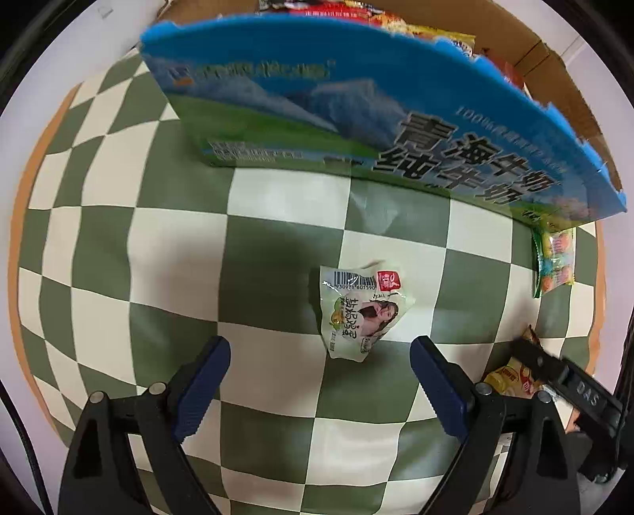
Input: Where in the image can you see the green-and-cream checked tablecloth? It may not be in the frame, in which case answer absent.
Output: (x=178, y=253)
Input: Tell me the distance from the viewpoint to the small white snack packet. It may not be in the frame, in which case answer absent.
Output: 5.8 in
